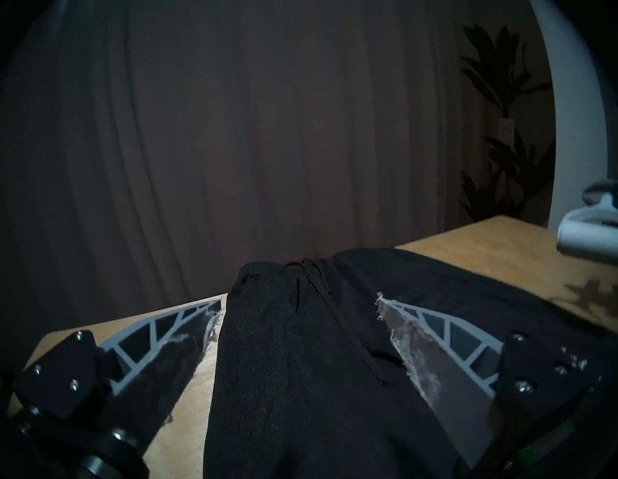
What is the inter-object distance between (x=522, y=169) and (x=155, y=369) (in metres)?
1.480

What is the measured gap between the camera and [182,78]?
2.700 feet

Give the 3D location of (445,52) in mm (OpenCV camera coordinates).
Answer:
(738, -977, 1032)

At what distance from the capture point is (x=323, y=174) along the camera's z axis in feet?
3.631

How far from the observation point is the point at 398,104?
1.061 m

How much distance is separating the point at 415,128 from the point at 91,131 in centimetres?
144.0

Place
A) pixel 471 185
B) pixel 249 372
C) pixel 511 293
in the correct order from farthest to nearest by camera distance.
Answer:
pixel 471 185, pixel 511 293, pixel 249 372

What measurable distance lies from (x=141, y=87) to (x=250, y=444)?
1.139 m

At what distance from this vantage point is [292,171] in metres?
1.071

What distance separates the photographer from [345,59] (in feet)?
3.113

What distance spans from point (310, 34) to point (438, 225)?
1.194 metres

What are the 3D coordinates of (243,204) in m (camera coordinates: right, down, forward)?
(-0.283, -0.155, 1.054)

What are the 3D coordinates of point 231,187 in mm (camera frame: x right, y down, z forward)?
(-327, -225, 1017)

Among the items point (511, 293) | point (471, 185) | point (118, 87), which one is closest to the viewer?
point (511, 293)

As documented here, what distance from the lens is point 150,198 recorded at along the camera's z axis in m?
0.901

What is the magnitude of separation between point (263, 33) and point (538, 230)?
3.912 ft

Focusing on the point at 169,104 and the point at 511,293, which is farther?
the point at 169,104

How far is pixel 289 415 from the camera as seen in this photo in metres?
0.212

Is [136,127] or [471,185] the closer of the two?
[136,127]

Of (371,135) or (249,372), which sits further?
(371,135)

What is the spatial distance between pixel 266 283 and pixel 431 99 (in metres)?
1.265

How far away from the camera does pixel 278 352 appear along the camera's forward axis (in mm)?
271

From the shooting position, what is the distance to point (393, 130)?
3.601 ft
